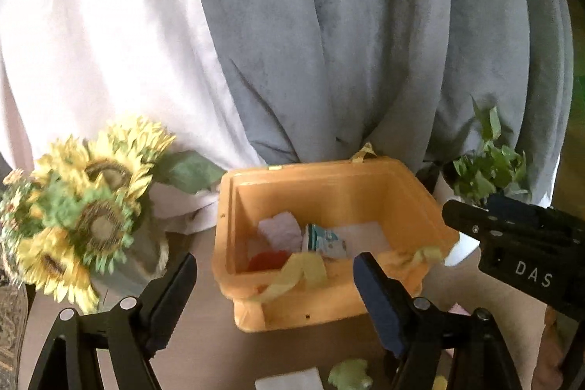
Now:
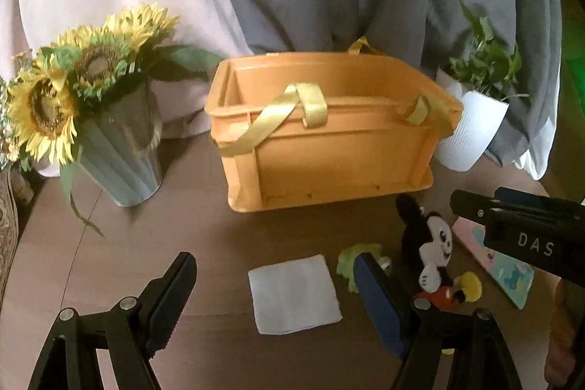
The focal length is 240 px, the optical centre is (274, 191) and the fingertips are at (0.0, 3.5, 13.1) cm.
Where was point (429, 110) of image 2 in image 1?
[424, 260]
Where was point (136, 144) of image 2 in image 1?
[146, 271]
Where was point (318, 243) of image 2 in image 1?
[313, 358]
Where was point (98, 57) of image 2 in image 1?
[99, 216]
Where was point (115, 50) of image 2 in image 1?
[115, 208]
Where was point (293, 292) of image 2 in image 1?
out of view
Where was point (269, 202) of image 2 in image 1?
[271, 323]
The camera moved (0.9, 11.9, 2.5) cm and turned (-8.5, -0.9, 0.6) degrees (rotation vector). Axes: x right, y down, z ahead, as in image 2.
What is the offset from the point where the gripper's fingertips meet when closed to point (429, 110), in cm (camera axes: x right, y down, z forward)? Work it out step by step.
Match in image 1: (424, 260)
Lens distortion: too large to triangulate
Depth by eye ≈ 19.1 cm
Right of the camera ≈ 15.3 cm
Down from the camera ≈ -8.0 cm
Offset = (right, down, depth) - fingertips = (15.3, -8.0, 19.1) - (0.0, 3.5, 13.1) = (15.3, -11.5, 6.0) cm
If I closed now, would that point be between the fingertips? no
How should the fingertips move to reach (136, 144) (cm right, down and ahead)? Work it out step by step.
Match in image 1: (146, 271)
Lens distortion: too large to triangulate
Depth by eye ≈ 24.9 cm
Right of the camera ≈ -16.6 cm
Down from the camera ≈ -5.7 cm
Offset = (right, down, depth) - fingertips = (-16.6, -5.7, 24.9) - (0.0, 3.5, 13.1) = (-16.6, -9.2, 11.8) cm
If I closed now, would that point be between the fingertips? no
